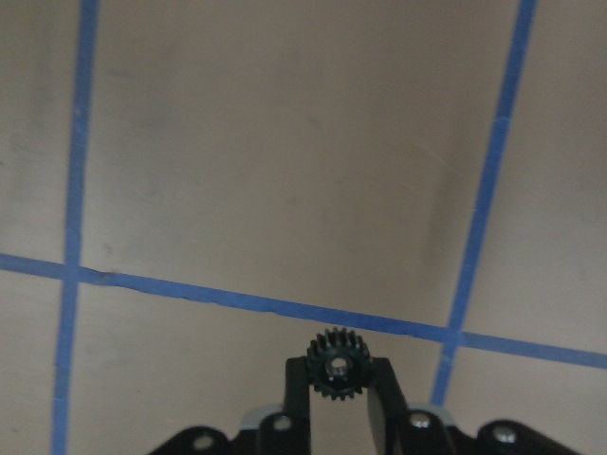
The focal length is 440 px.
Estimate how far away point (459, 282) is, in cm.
27.4
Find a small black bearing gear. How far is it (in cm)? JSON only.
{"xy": [340, 364], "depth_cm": 15.2}
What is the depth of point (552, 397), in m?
0.291
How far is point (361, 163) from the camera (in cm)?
25.9
